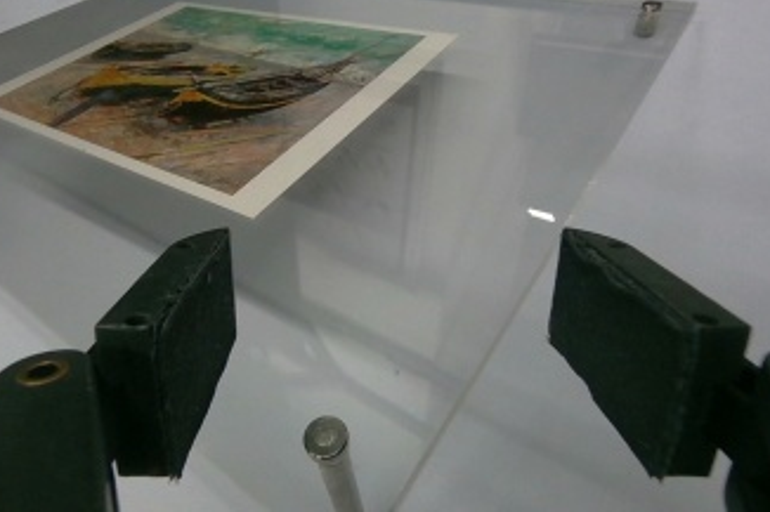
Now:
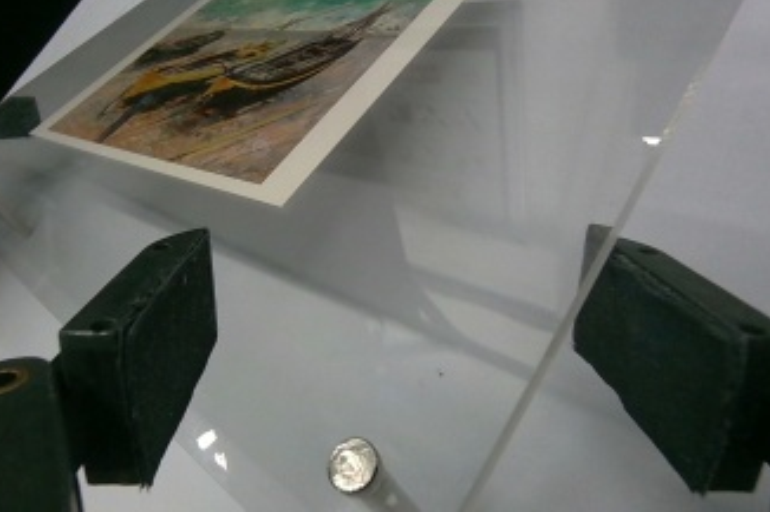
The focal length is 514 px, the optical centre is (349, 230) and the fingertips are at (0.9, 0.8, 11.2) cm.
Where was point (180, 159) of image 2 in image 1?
[147, 159]
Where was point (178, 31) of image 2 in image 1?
[141, 34]
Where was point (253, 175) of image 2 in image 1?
[225, 186]
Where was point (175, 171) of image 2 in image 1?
[142, 169]
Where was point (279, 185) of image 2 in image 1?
[251, 199]
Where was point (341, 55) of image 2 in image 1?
[310, 92]
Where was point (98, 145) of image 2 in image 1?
[51, 129]
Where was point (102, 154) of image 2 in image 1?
[57, 139]
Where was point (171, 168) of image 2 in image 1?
[136, 166]
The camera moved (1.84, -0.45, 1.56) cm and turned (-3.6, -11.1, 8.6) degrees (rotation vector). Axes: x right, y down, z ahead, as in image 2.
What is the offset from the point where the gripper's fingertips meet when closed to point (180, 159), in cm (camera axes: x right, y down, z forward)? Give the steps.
Same point in image 1: (147, 159)
Lens distortion: small
With the camera's turn undone = (147, 159) rotated by (3.6, 11.1, -8.6) degrees = (243, 153)
Parallax in x = 243 − 180 = 63 px
Pixels from centre = 243 − 349 = -106 px
Depth = (focal length × move right − pixels from centre × move ahead) / parallax = (514 × 1.84 − (-106) × 1.56) / 63 = (945.76 − (-165.36)) / 63 = 1111.12 / 63 = 17.6 cm
Right of the camera = (x − centre x) × depth / focal length = (180 − 349) × 17.6 / 514 = -5.8 cm
Down from the camera = (y − centre y) × depth / focal length = (159 − 230) × 17.6 / 514 = -2.4 cm
Offset = (right, down, depth) − fingertips = (-5.8, -2.4, 17.6) − (0.9, 0.8, 11.2) = (-6.7, -3.2, 6.4) cm
Would the fingertips close on that exact spot? no
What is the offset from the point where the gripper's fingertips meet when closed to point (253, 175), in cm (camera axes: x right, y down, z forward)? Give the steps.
Same point in image 1: (225, 186)
Lens distortion: small
With the camera's turn undone = (225, 186) rotated by (3.6, 11.1, -8.6) degrees = (319, 166)
Parallax in x = 319 − 253 = 66 px
Pixels from centre = 319 − 349 = -30 px
Depth = (focal length × move right − pixels from centre × move ahead) / parallax = (514 × 1.84 − (-30) × 1.56) / 66 = (945.76 − (-46.8)) / 66 = 992.56 / 66 = 15.0 cm
Right of the camera = (x − centre x) × depth / focal length = (253 − 349) × 15.0 / 514 = -2.8 cm
Down from the camera = (y − centre y) × depth / focal length = (175 − 230) × 15.0 / 514 = -1.6 cm
Offset = (right, down, depth) − fingertips = (-2.8, -1.6, 15.0) − (0.9, 0.8, 11.2) = (-3.7, -2.4, 3.8) cm
Would the fingertips close on that exact spot? no
